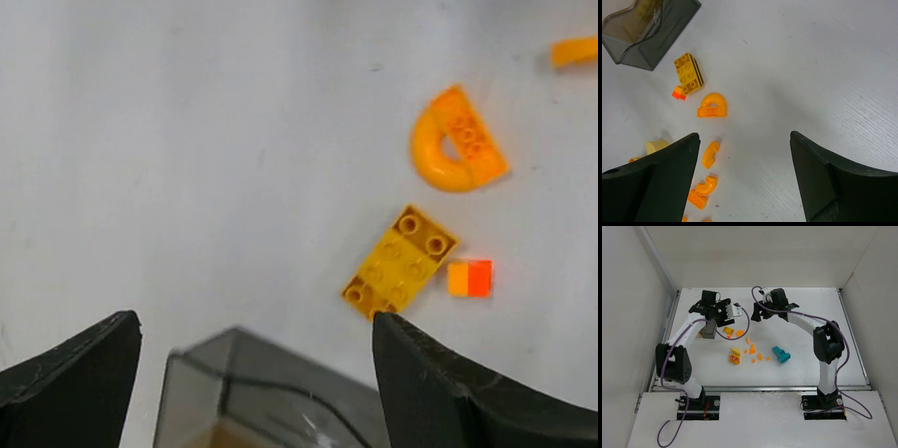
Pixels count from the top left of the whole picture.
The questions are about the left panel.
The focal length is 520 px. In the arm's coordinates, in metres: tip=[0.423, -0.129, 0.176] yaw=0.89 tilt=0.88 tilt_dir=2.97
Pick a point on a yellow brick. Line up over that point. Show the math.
Yellow brick: at (400, 257)
Going straight down, the gripper lands at: (390, 264)
Error right in the image ≈ 0.005 m
Error up in the image ≈ 0.004 m
Image right, in the arm's axes = (cos(yaw), sin(yaw)) = (cos(0.89), sin(0.89)) = (0.629, 0.777)
Image up, in the arm's axes = (-sin(yaw), cos(yaw)) = (-0.777, 0.629)
Move = error right × image right + error up × image up = 0.005 × (0.629, 0.777) + 0.004 × (-0.777, 0.629) = (0.000, 0.006) m
New position = tip + move = (0.423, -0.129) + (0.000, 0.006) = (0.423, -0.123) m
Length of the move = √(0.000² + 0.006²) = 0.006 m
Lined up before moving (within 0.02 m)? 0.006 < 0.02, so yes
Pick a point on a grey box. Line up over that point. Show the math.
Grey box: at (281, 398)
Going straight down, the gripper lands at: (390, 264)
Error right in the image ≈ -0.076 m
Error up in the image ≈ -0.095 m
Image right, in the arm's axes = (cos(yaw), sin(yaw)) = (cos(0.89), sin(0.89)) = (0.629, 0.777)
Image up, in the arm's axes = (-sin(yaw), cos(yaw)) = (-0.777, 0.629)
Move = error right × image right + error up × image up = -0.076 × (0.629, 0.777) + (-0.095) × (-0.777, 0.629) = (0.026, -0.119) m
New position = tip + move = (0.423, -0.129) + (0.026, -0.119) = (0.449, -0.248) m
Length of the move = √(0.026² + (-0.119)²) = 0.122 m
Lined up before moving (within 0.02 m)? 0.122 ≥ 0.02, so no
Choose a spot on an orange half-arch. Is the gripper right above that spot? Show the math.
Orange half-arch: at (456, 142)
Going straight down, the gripper lands at: (390, 264)
Error right in the image ≈ 0.028 m
Error up in the image ≈ 0.060 m
Image right, in the arm's axes = (cos(yaw), sin(yaw)) = (cos(0.89), sin(0.89)) = (0.629, 0.777)
Image up, in the arm's axes = (-sin(yaw), cos(yaw)) = (-0.777, 0.629)
Move = error right × image right + error up × image up = 0.028 × (0.629, 0.777) + 0.060 × (-0.777, 0.629) = (-0.029, 0.059) m
New position = tip + move = (0.423, -0.129) + (-0.029, 0.059) = (0.394, -0.070) m
Length of the move = √((-0.029)² + 0.059²) = 0.066 m
Lined up (within 0.02 m)? 0.066 ≥ 0.02, so no
